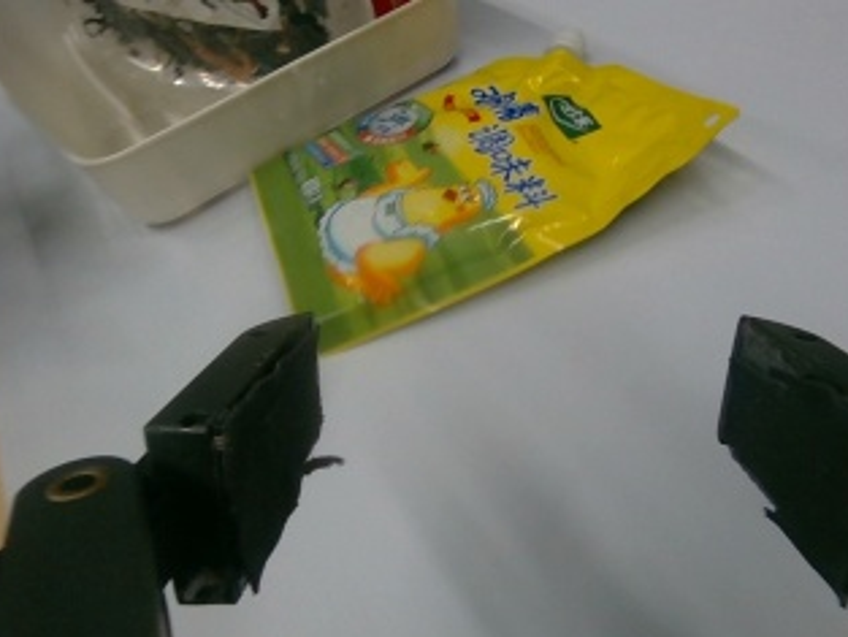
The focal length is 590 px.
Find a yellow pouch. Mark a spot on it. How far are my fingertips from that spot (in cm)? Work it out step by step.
Where the fingertips would meet: at (508, 370), depth: about 11.2 cm
Yellow pouch: at (464, 182), depth: about 25.9 cm
Ahead = object depth - fingertip depth = 25.9 - 11.2 = 14.7 cm
Right of the fingertips: about -0.7 cm
Down from the fingertips: about -7.2 cm
Straight-line distance = sqrt(ahead^2 + right^2 + down^2) = sqrt(14.7^2 + (-0.7)^2 + (-7.2)^2) = 16.4 cm
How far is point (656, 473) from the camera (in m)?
0.19
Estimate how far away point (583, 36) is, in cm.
32.1
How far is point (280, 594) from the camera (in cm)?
18.7
